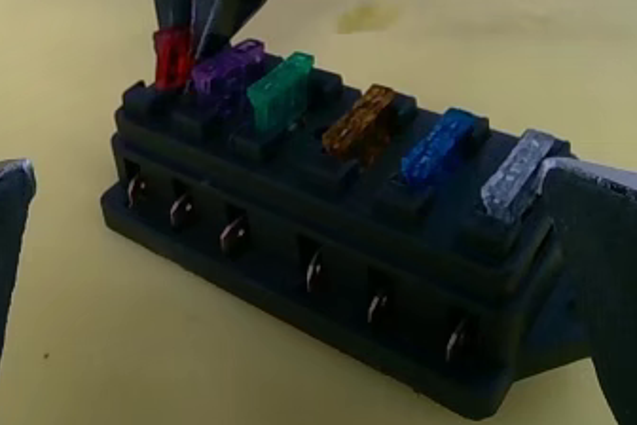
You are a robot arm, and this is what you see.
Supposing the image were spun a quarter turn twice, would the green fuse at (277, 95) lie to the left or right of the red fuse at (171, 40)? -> left
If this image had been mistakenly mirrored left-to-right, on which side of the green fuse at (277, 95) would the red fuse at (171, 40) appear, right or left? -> right
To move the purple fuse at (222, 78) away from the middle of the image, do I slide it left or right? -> left
